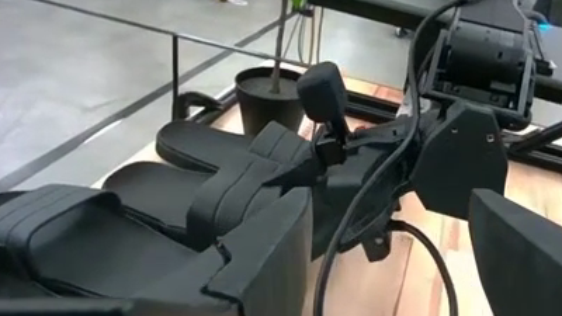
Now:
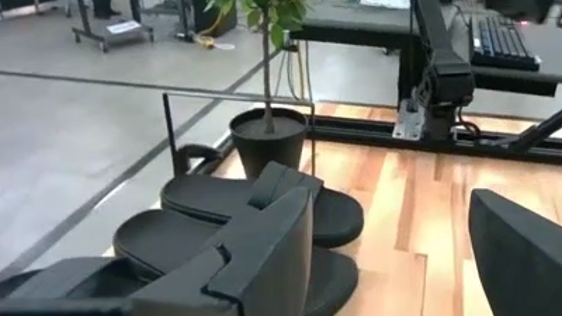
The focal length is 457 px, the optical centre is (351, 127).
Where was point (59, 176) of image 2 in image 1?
[54, 104]
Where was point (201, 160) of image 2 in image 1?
[201, 109]
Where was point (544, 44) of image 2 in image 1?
[561, 50]
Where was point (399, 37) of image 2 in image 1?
[416, 19]
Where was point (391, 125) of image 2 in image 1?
[395, 106]
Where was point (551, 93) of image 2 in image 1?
[559, 100]
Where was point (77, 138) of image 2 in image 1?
[77, 70]
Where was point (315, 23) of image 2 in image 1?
out of view
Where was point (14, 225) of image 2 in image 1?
[3, 146]
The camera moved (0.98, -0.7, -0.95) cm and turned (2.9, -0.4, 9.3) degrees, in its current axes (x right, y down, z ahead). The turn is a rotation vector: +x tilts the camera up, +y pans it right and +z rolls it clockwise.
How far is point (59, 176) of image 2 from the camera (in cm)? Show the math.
Same point in image 1: (54, 104)
Lens distortion: small
Without the rotation = (54, 104) rotated by (-2.9, 0.4, -9.3) degrees = (60, 175)
Parallax in x = 60 - 59 = 1 px, too small to triangulate
Estimated depth ≈ 221.8 cm
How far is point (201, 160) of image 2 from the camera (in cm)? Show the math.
Same point in image 1: (201, 109)
Lens distortion: small
Without the rotation = (201, 109) rotated by (-2.9, 0.4, -9.3) degrees = (205, 156)
Parallax in x = 205 - 201 = 4 px, too small to triangulate
Estimated depth ≈ 92.2 cm
